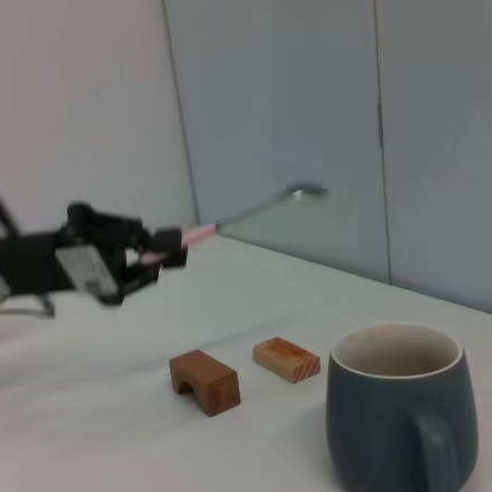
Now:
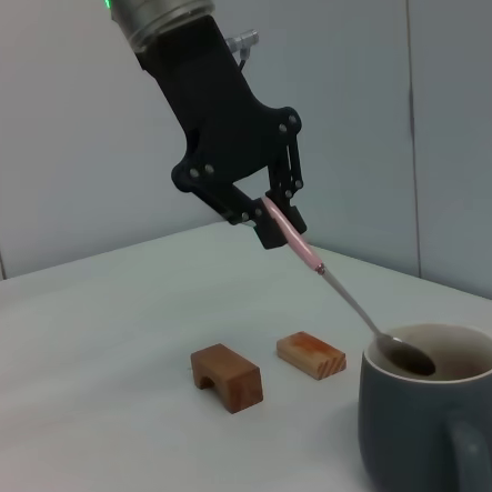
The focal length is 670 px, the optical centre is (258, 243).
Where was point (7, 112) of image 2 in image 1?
out of view
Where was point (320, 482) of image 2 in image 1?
[294, 479]
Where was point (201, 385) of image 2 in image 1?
[179, 391]
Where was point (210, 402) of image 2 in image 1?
[188, 407]
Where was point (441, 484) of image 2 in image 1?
[406, 475]
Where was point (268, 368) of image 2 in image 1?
[245, 373]
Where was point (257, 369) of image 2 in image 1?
[234, 373]
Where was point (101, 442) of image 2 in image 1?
[82, 447]
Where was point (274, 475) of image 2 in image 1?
[250, 474]
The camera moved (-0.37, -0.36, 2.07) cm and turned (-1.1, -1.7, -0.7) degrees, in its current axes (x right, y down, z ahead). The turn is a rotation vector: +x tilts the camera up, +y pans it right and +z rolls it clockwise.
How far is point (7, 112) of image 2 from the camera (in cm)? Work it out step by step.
Match in image 1: out of view, so can't triangulate
Estimated depth ~ 89.0 cm
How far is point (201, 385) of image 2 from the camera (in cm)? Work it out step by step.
Match in image 1: (179, 391)
Lens distortion: small
Corrected for the turn = (179, 391) rotated by (1.1, 1.7, 0.7) degrees = (198, 376)
Parallax in y = 376 - 385 = -9 px, too small to triangulate
Estimated depth ~ 54.8 cm
